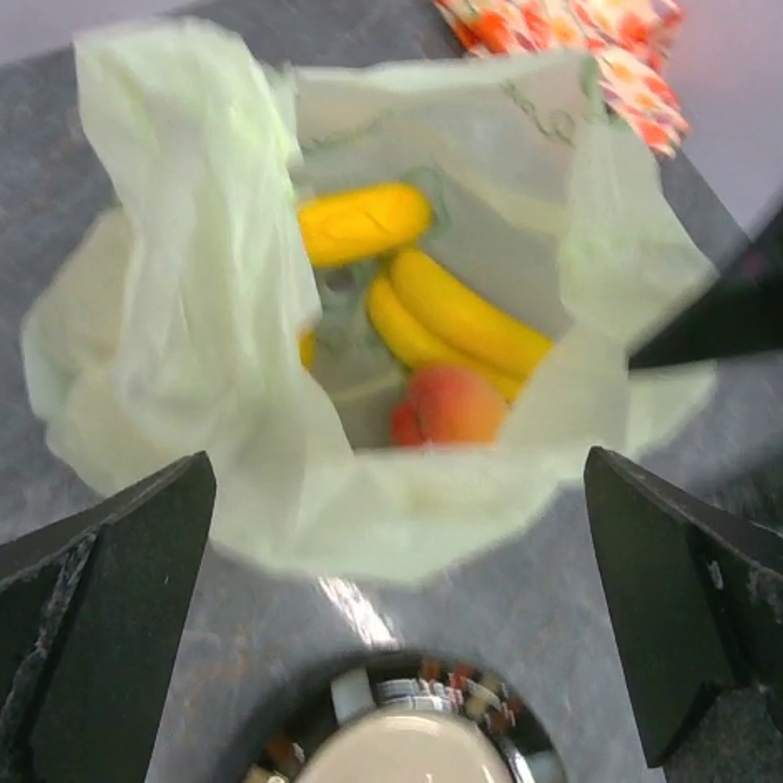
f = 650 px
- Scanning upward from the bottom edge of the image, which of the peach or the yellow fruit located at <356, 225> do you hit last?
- the yellow fruit
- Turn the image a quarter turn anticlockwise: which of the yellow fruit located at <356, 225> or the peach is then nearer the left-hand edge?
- the yellow fruit
